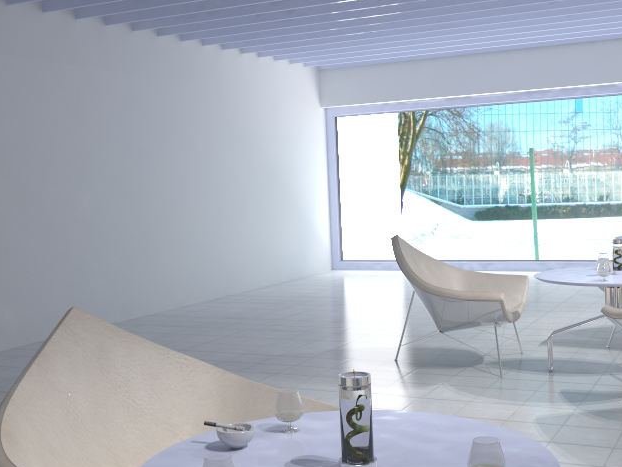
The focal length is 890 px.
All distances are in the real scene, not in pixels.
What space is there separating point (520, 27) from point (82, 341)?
693cm

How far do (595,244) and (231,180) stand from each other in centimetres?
492

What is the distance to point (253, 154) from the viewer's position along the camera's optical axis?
9.38 metres

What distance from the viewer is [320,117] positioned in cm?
1077

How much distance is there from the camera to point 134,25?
7.61 meters

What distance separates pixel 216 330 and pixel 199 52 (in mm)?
3050

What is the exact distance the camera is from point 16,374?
5.45m

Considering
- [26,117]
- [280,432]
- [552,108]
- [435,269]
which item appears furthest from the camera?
[552,108]

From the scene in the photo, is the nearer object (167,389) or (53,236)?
(167,389)

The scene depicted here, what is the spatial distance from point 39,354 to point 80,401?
6.7 inches

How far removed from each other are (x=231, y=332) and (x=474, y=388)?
2.54 m

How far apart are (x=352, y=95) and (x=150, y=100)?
11.0ft

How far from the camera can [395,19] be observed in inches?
300

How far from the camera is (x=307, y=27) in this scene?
316 inches

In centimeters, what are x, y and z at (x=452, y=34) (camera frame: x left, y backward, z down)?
(-136, -848, -191)

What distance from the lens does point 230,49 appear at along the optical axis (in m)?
9.01

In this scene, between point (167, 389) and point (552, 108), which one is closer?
point (167, 389)

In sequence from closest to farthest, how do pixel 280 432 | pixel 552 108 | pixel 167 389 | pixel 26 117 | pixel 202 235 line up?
pixel 280 432 < pixel 167 389 < pixel 26 117 < pixel 202 235 < pixel 552 108

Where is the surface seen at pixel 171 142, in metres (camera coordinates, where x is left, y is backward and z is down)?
(1.27, -8.11, -0.83)

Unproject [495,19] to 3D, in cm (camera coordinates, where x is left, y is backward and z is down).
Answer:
(-166, -792, -193)

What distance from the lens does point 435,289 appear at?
4.78 m

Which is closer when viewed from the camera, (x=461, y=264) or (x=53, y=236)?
(x=53, y=236)

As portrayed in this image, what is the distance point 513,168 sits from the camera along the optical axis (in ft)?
37.8
